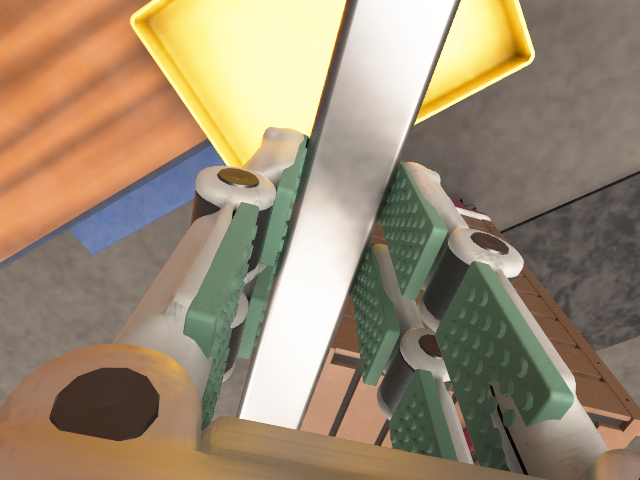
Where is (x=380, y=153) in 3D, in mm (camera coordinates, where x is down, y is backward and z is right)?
(-25, -126, 18)

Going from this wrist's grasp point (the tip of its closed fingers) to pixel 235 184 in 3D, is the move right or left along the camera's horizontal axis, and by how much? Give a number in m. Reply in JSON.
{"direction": "left", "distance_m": 0.020}

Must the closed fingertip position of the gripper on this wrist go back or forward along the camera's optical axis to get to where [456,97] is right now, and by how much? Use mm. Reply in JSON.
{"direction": "forward", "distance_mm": 262}

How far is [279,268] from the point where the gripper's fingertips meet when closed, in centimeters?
2.6

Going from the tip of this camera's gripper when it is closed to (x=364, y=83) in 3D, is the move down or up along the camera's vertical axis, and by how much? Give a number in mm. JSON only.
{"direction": "up", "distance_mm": 44}

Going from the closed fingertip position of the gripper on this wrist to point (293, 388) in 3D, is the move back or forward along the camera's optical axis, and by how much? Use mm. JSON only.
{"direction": "forward", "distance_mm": 43}

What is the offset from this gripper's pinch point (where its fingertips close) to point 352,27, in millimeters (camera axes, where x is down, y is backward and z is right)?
(-56, 18, 5)

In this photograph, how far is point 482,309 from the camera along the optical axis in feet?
0.255

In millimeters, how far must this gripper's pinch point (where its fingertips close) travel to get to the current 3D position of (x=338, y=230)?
11

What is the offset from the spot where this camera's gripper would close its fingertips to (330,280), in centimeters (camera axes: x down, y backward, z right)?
(1.2, -1.8, 0.0)

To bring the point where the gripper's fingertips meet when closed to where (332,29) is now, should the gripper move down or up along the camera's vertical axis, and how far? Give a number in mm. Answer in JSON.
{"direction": "up", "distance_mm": 192}

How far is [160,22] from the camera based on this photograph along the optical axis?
39.5 centimetres

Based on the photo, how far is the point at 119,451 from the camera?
0.108 feet

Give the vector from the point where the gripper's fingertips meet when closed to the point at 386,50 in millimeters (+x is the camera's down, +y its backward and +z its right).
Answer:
(-51, 16, 14)

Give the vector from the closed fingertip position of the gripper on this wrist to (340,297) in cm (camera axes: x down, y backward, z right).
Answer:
(1.9, -2.2, 0.4)

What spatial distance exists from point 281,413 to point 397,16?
15.0 centimetres

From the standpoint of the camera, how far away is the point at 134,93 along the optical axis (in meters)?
0.430

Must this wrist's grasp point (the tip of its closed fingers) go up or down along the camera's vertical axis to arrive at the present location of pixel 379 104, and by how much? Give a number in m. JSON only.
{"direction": "up", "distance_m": 0.039}

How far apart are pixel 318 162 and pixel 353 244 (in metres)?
0.030

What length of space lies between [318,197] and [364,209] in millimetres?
15
